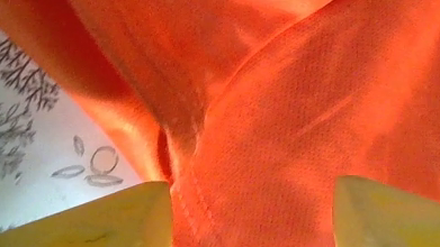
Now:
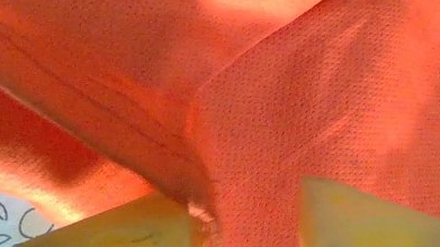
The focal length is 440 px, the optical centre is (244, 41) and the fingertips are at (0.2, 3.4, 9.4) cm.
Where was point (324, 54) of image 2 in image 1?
[333, 45]
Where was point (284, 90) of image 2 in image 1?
[301, 71]
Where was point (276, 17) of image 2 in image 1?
[298, 10]
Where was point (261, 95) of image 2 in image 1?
[283, 74]
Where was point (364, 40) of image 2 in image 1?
[363, 37]
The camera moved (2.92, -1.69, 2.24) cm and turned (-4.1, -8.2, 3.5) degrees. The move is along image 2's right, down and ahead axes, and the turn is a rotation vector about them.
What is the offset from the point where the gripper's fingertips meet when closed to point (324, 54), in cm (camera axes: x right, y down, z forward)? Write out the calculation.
In image 1: (333, 45)
Lens distortion: small
Corrected for the turn = (333, 45) rotated by (4.1, 8.2, -3.5) degrees = (400, 5)
Parallax in x = 400 − 324 = 76 px
Pixels from centre = 400 − 244 = 156 px
Depth = (focal length × move right − pixels from centre × move ahead) ÷ parallax = (440 × 2.92 − 156 × 2.24) ÷ 76 = (1284.8 − 349.44) ÷ 76 = 935.36 ÷ 76 = 12.3 cm
Right of the camera = (x − centre x) × depth ÷ focal length = (324 − 244) × 12.3 ÷ 440 = 2.2 cm
Down from the camera = (y − centre y) × depth ÷ focal length = (54 − 41) × 12.3 ÷ 440 = 0.4 cm
Offset = (right, down, depth) − fingertips = (2.2, 0.4, 12.3) − (0.2, 3.4, 9.4) = (2.0, -3.0, 2.9) cm
If I closed now, would that point be between the fingertips? no
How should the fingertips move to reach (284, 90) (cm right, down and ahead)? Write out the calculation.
In image 1: (301, 71)
Lens distortion: small
Corrected for the turn = (301, 71) rotated by (4.1, 8.2, -3.5) degrees = (367, 34)
Parallax in x = 367 − 284 = 83 px
Pixels from centre = 367 − 244 = 123 px
Depth = (focal length × move right − pixels from centre × move ahead) ÷ parallax = (440 × 2.92 − 123 × 2.24) ÷ 83 = (1284.8 − 275.52) ÷ 83 = 1009.28 ÷ 83 = 12.2 cm
Right of the camera = (x − centre x) × depth ÷ focal length = (284 − 244) × 12.2 ÷ 440 = 1.1 cm
Down from the camera = (y − centre y) × depth ÷ focal length = (90 − 41) × 12.2 ÷ 440 = 1.4 cm
Offset = (right, down, depth) − fingertips = (1.1, 1.4, 12.2) − (0.2, 3.4, 9.4) = (0.9, -2.0, 2.8) cm
If I closed now, would that point be between the fingertips? no
